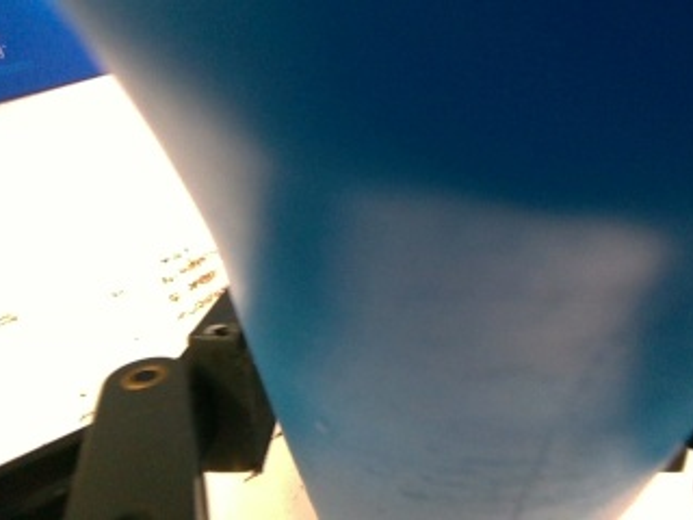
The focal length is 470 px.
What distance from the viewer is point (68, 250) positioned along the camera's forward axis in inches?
9.00

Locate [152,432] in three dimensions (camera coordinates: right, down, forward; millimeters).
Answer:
(-26, 23, 64)

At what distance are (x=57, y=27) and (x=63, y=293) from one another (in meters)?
0.20

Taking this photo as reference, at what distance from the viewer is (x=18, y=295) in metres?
0.21

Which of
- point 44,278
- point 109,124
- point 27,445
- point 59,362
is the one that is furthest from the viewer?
point 109,124

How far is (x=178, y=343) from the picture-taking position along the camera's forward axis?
0.19m

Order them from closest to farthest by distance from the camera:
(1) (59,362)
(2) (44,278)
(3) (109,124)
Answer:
(1) (59,362) → (2) (44,278) → (3) (109,124)

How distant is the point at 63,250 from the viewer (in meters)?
0.23

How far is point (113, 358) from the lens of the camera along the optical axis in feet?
0.61

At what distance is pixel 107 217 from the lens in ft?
0.79

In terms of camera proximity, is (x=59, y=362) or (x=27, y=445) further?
(x=59, y=362)

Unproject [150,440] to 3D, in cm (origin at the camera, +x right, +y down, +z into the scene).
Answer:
(-2.5, 2.3, 6.3)

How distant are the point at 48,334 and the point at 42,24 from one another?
21.7cm

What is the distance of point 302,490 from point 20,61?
1.045 feet

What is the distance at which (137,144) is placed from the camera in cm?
28.1

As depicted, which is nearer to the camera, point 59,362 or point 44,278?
point 59,362

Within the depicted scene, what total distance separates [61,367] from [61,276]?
0.05 metres

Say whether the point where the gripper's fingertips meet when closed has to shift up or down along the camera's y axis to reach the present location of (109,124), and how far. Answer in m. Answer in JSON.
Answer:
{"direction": "up", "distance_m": 0.089}

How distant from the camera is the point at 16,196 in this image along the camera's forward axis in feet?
0.85

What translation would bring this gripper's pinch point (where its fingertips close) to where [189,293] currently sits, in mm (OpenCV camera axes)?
(-84, 8, 94)

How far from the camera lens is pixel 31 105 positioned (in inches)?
12.56

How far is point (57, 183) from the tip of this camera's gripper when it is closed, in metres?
0.23

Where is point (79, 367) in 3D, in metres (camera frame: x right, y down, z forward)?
(-0.101, 0.041, 0.186)

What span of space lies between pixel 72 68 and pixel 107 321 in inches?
8.53

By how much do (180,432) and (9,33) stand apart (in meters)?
0.34
